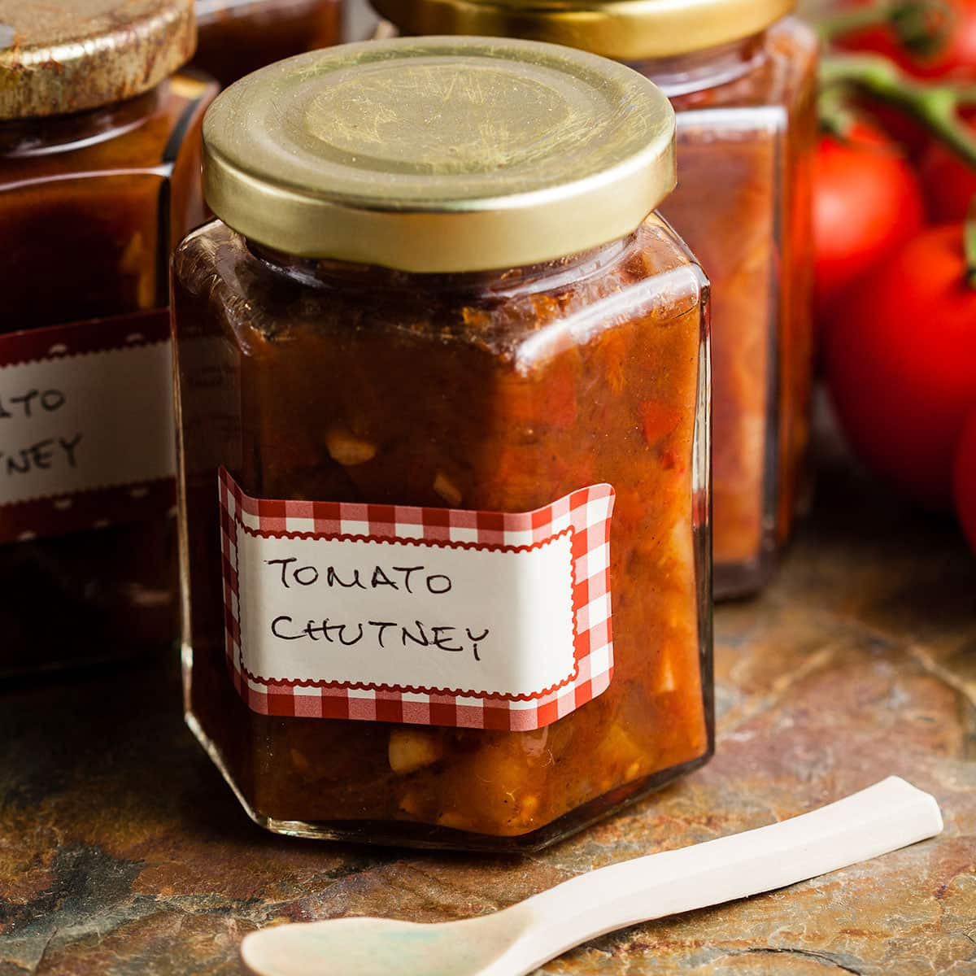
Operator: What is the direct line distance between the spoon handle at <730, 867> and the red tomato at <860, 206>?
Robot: 0.170m
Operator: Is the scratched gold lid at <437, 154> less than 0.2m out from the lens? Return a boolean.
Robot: false
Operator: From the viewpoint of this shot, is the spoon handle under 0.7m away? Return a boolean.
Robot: true
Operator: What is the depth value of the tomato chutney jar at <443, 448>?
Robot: 0.319m
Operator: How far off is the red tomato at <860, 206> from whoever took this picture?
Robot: 0.467m
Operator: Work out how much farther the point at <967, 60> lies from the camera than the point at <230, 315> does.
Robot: 0.201m
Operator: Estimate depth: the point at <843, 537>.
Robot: 0.436m
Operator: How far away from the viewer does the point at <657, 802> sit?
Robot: 0.363m
